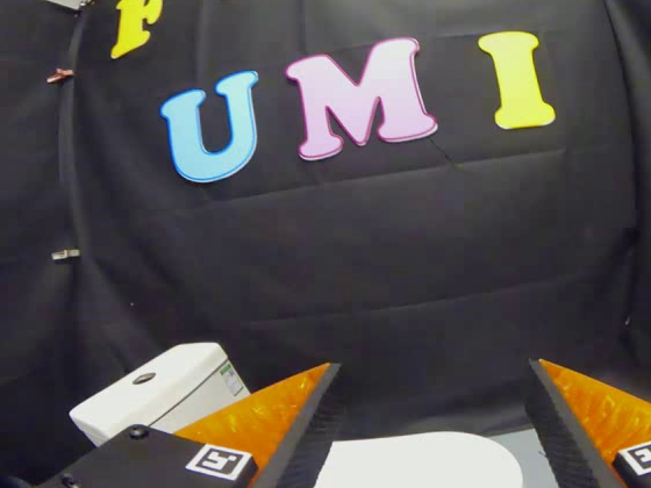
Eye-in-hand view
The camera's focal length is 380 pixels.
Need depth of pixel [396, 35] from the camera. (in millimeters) 872 mm
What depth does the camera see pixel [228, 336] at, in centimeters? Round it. 114 cm
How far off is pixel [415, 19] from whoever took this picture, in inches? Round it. 34 in
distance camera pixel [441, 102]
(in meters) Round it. 0.86 m
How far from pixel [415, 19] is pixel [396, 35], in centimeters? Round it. 8 cm
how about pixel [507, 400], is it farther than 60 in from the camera nope
